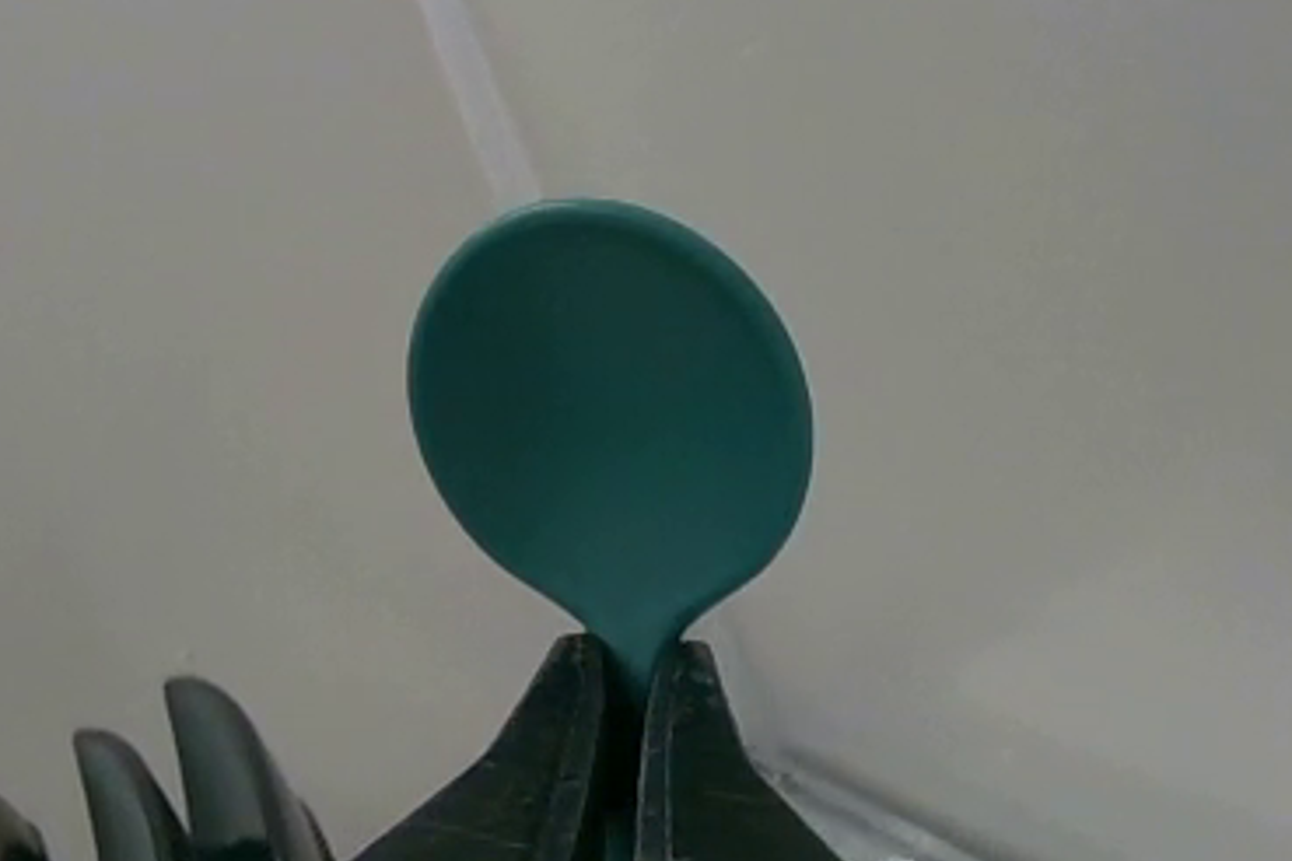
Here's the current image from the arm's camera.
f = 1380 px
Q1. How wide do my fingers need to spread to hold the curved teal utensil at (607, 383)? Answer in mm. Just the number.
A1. 44

